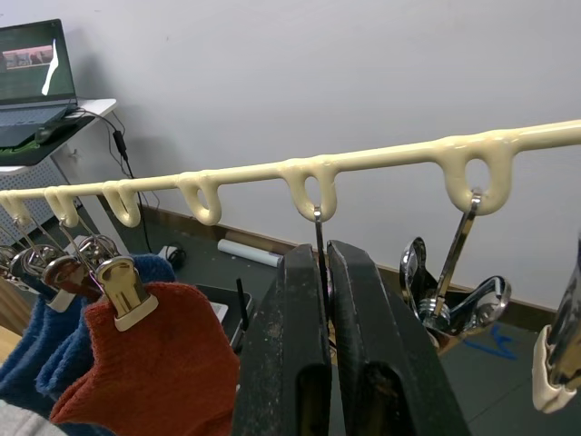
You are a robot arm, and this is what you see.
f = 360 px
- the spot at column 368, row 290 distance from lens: 2.9 inches
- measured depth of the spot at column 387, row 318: 2.7 inches
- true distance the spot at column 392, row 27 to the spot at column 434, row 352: 30.2 inches
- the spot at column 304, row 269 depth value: 3.2 inches
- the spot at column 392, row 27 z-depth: 27.4 inches
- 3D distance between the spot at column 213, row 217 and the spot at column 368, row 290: 3.0 inches
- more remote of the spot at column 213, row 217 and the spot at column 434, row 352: the spot at column 213, row 217
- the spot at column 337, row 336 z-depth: 2.9 inches
